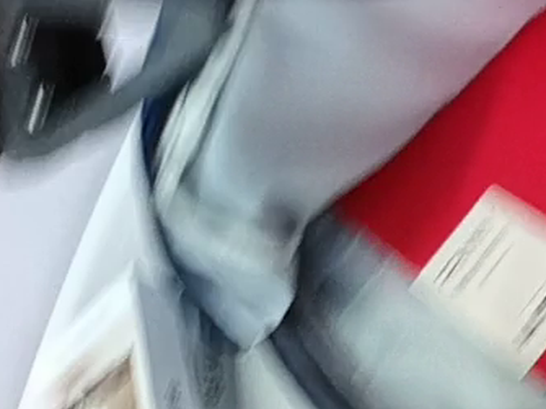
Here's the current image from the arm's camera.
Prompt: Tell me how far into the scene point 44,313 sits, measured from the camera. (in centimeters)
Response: 70.2 cm

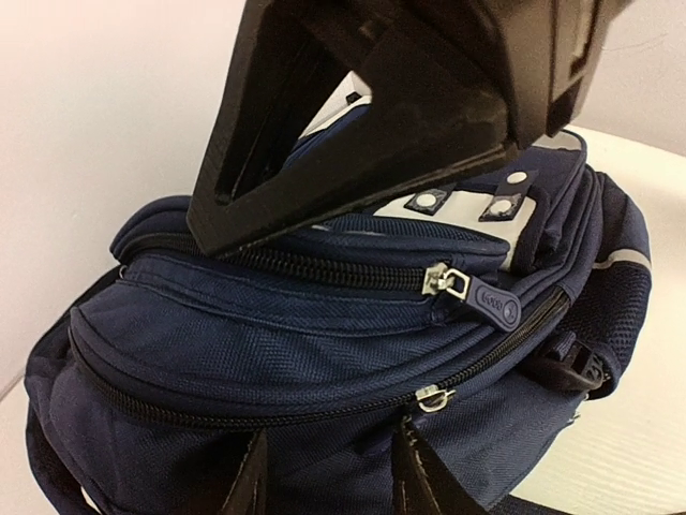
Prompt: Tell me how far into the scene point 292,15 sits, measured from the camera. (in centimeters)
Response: 6.5 cm

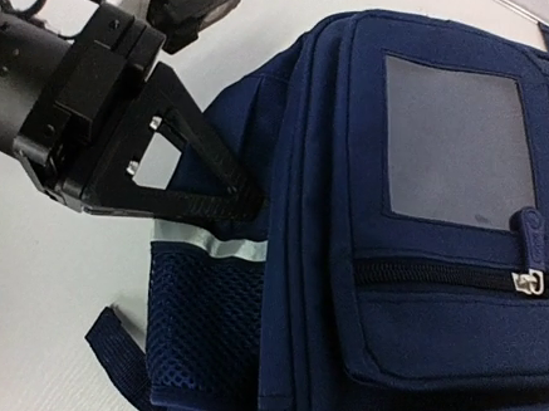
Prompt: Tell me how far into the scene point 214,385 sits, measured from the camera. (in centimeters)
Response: 15.4 cm

